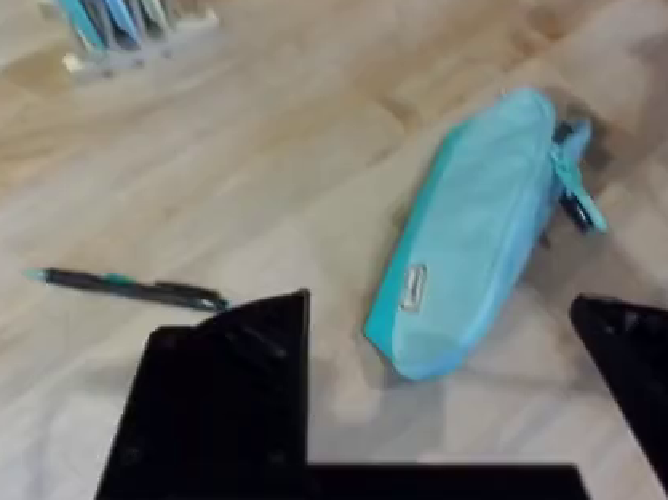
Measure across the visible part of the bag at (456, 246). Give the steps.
Actual size ≈ 22.5 cm
Opposite edges: (364, 333), (589, 123)
Size in pixels = √((589 - 364)² + (333 - 123)²) = 308 px
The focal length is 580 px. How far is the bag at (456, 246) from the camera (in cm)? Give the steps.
Distance = focal length × actual size / size in pixels = 580 × 22.5 / 308 = 42.4 cm
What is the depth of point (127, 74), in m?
0.468
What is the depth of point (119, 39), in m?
0.453
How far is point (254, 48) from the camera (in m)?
0.494
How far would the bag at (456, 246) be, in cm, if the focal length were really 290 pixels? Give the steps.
Distance = focal length × actual size / size in pixels = 290 × 22.5 / 308 = 21.2 cm
